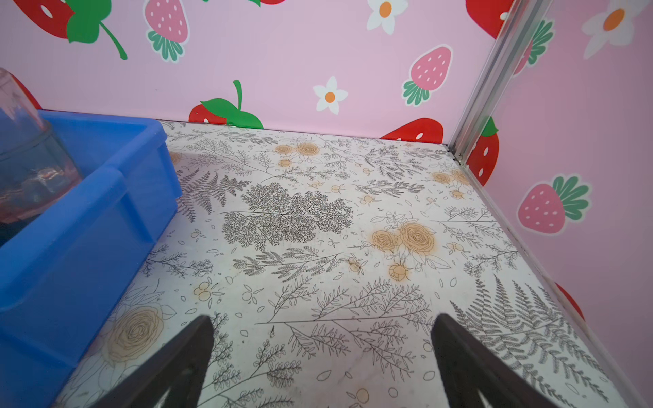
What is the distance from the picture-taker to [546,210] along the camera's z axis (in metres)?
0.305

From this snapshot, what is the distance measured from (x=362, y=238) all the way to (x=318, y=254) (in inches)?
2.20

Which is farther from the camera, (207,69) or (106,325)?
(207,69)

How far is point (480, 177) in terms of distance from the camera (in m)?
0.436

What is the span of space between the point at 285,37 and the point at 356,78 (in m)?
0.136

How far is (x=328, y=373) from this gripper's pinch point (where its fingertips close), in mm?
105

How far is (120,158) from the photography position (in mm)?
172

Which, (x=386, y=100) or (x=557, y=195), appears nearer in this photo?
(x=557, y=195)

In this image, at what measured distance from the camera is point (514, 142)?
0.362 metres

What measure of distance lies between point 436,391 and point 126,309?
0.251m

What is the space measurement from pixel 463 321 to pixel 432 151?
11.68 inches

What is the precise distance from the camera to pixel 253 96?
1.431ft

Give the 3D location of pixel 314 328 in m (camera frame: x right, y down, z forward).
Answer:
(-0.007, 0.102, 0.192)

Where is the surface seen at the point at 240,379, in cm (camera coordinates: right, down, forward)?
(-5.9, 12.1, 16.4)

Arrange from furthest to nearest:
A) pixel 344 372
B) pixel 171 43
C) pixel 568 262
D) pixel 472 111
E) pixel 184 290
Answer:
pixel 472 111
pixel 171 43
pixel 568 262
pixel 184 290
pixel 344 372

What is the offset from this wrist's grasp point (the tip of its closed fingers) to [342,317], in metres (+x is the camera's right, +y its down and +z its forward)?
(0.018, 0.046, 0.106)

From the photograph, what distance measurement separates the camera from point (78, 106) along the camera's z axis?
0.454 m

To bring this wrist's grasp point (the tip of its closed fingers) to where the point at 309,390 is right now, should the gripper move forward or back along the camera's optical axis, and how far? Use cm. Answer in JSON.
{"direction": "forward", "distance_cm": 6.8}

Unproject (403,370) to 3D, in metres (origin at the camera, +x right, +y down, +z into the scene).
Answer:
(0.061, 0.123, 0.175)

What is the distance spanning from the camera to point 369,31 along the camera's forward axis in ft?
1.221

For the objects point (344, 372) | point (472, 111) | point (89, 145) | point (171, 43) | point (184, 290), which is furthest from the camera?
point (472, 111)

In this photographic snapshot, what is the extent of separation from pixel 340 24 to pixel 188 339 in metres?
0.429

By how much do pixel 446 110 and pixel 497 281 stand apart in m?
0.325

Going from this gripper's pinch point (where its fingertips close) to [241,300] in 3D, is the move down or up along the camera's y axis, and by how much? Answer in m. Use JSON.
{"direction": "down", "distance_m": 0.034}

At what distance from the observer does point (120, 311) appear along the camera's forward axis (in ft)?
0.620

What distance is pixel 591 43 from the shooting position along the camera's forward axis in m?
0.265

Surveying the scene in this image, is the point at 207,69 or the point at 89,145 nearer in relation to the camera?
the point at 89,145
